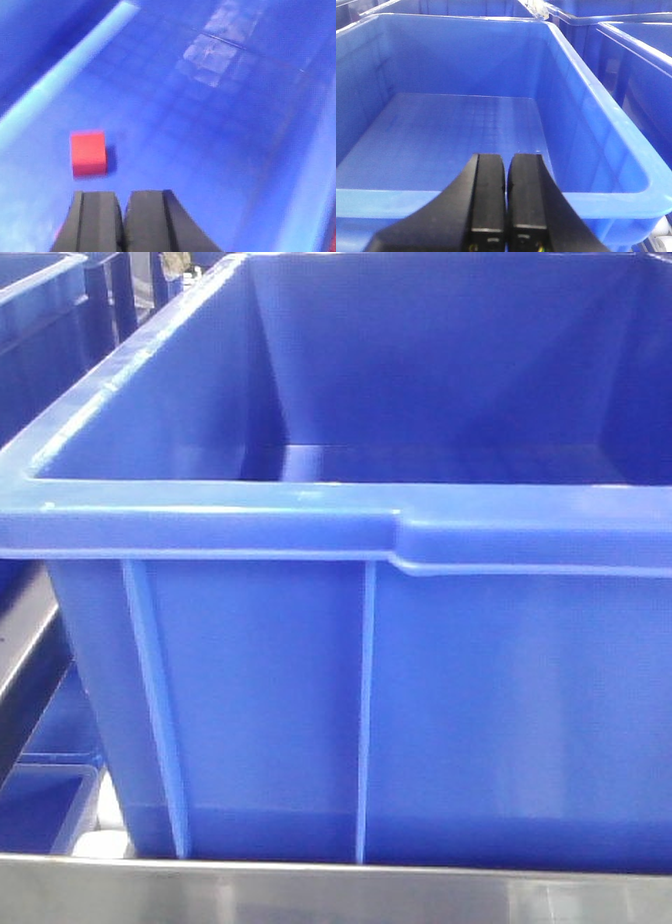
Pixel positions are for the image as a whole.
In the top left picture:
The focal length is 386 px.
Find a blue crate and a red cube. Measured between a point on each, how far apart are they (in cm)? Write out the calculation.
Blue crate: at (208, 141), depth: about 44.7 cm
Red cube: at (87, 153), depth: about 39.7 cm
Gap across the image: about 13.5 cm
Depth gap = 44.7 - 39.7 = 5.0 cm
Total distance = sqrt(gap across the image^2 + depth gap^2) = sqrt(13.5^2 + 5.0^2) = 14.4 cm
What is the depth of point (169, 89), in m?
0.50
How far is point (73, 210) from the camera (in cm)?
10.6
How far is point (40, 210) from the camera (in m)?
0.39
